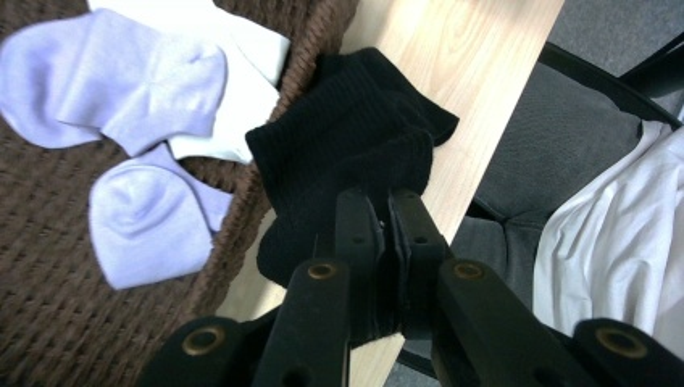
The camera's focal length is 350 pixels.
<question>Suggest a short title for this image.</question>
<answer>Robot Sorting Laundry</answer>
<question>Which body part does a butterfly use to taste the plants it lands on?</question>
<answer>A butterfly tastes plants with its feet.</answer>
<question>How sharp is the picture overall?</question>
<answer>Slightly soft and grainy</answer>
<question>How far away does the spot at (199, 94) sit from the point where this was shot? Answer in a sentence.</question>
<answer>Looking through the camera, the spot at (199, 94) is about 0.241 metres away.</answer>
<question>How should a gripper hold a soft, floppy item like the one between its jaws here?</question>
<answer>Pinch a good fold of the fabric firmly and lift it slowly so it doesn't slip or snag.</answer>
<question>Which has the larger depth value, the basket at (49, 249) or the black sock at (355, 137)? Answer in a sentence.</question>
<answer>Checking the basket at (49, 249) against the black sock at (355, 137), the farther from the camera turns out to be the basket.</answer>
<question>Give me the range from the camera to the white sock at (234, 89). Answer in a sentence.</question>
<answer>Along the camera's viewing axis, the white sock at (234, 89) is 0.245 metres out.</answer>
